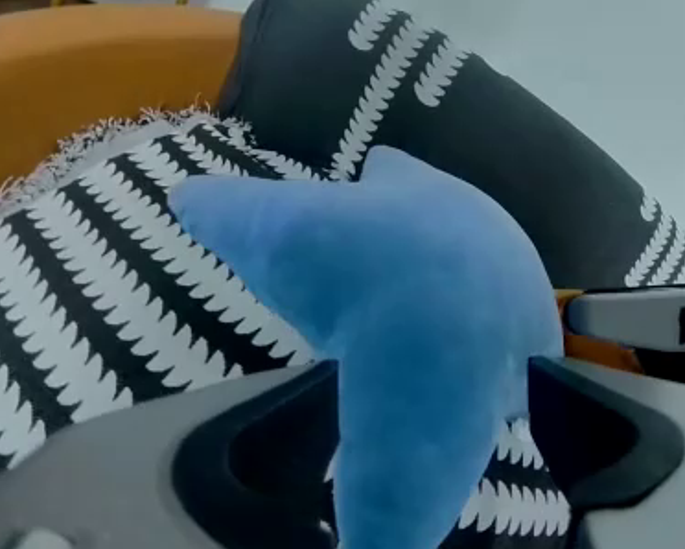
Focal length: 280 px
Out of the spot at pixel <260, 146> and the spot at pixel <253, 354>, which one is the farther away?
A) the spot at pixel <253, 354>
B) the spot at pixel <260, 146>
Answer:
B) the spot at pixel <260, 146>
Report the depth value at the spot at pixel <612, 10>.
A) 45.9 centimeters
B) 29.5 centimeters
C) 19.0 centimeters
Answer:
C) 19.0 centimeters
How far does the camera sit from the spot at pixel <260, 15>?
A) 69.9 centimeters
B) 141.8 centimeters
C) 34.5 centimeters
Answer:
C) 34.5 centimeters
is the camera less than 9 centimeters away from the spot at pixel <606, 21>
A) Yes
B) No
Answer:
B) No
